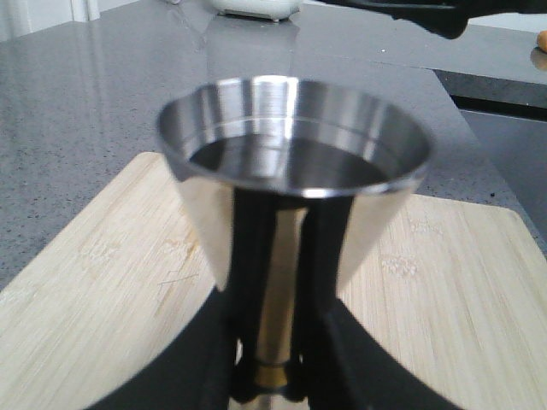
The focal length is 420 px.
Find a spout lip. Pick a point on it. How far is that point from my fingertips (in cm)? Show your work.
Where the fingertips would meet: pixel (272, 307), depth ≈ 11.6 cm
Spout lip: pixel (203, 117), depth ≈ 8.7 cm
Forward = object depth − fingertip depth = 8.7 − 11.6 = -2.9 cm
Right of the fingertips ≈ -1.4 cm
Down from the fingertips ≈ -4.8 cm
Distance = √(forward² + right² + down²) = √((-2.9)² + (-1.4)² + (-4.8)²) = 5.8 cm
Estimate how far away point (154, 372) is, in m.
0.070
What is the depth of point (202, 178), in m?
0.059
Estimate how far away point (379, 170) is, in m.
0.088
